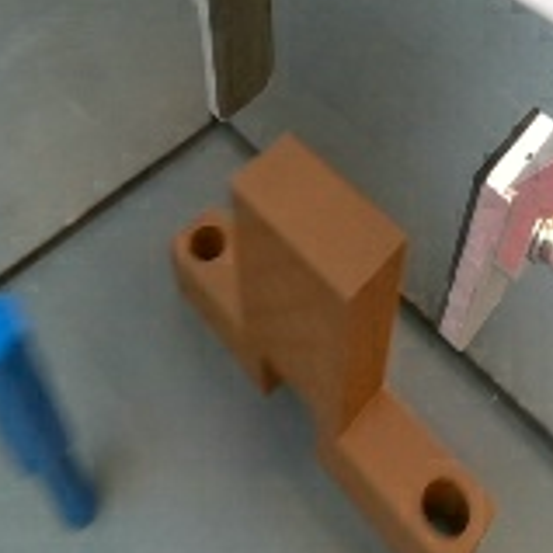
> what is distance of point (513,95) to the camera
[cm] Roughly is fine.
27
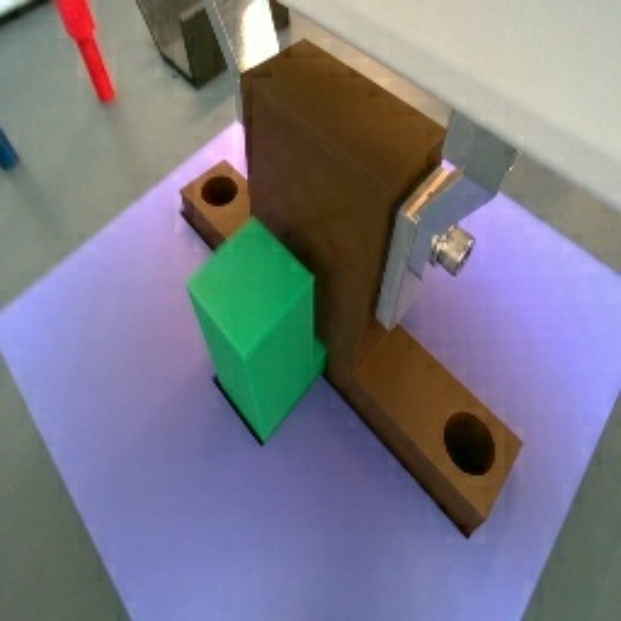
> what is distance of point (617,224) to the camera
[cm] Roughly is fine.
27
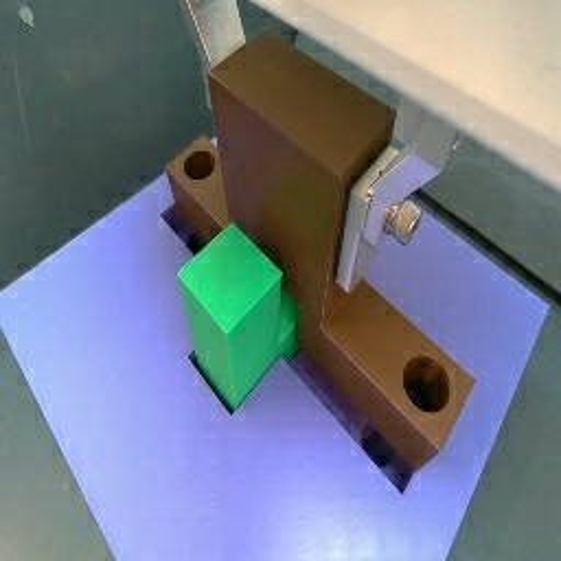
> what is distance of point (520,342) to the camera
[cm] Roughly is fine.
19
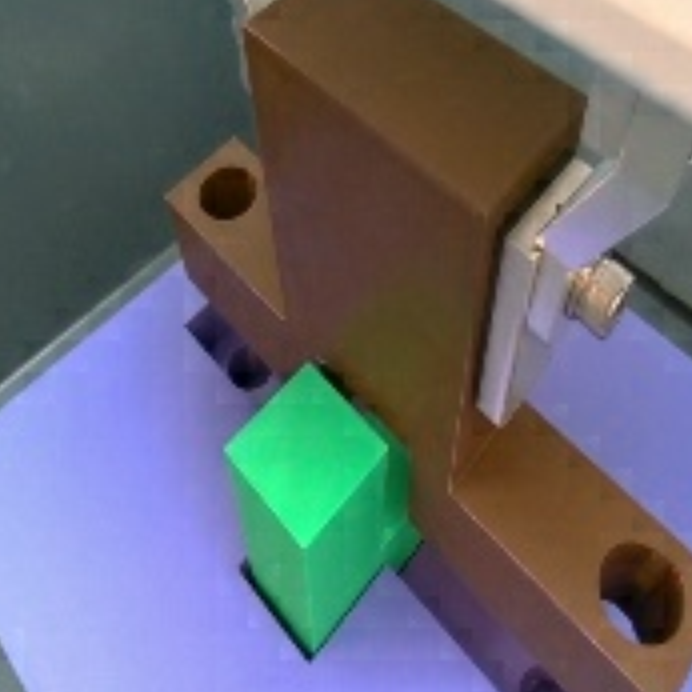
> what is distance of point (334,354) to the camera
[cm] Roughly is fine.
17
